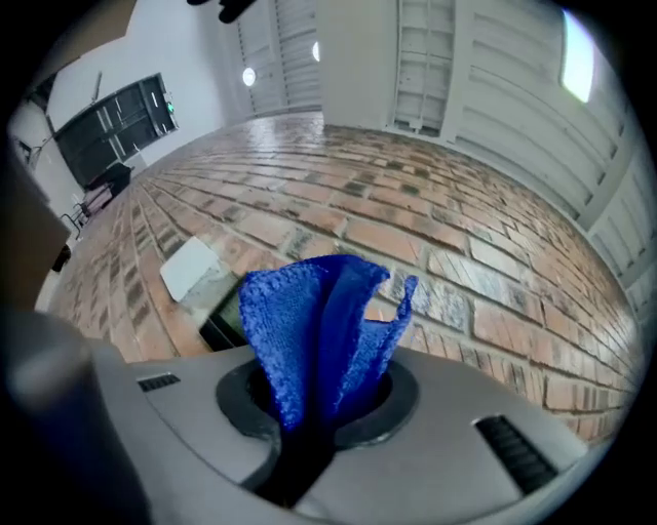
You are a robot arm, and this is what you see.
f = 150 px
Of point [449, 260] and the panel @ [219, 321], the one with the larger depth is point [449, 260].
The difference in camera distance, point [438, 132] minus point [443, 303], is 550 millimeters.
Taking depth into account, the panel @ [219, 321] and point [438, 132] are 1317 millimeters apart.
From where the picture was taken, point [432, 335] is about 127 millimeters away.
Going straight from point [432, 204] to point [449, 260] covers 143 millimeters.
